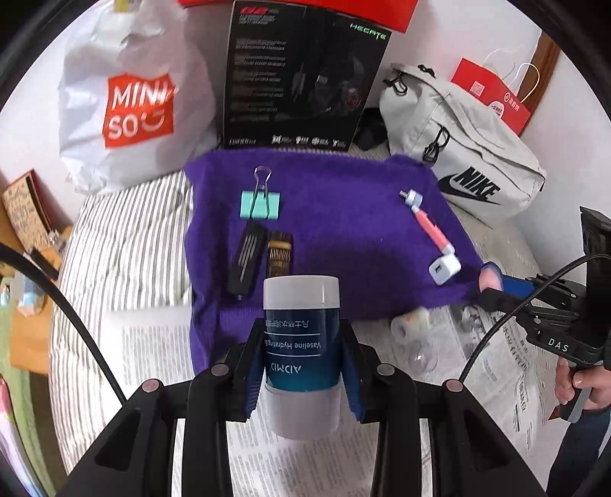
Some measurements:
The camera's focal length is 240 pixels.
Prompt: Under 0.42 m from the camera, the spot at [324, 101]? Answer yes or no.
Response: yes

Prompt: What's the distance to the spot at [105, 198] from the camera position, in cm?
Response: The spot at [105, 198] sits about 23.4 cm away.

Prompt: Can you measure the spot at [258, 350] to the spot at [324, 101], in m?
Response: approx 0.333 m

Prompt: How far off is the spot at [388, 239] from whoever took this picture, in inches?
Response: Approximately 10.7 in.

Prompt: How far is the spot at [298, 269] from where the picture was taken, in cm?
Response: That's 22.7 cm.

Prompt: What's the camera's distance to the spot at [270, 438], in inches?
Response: About 5.8 in from the camera.

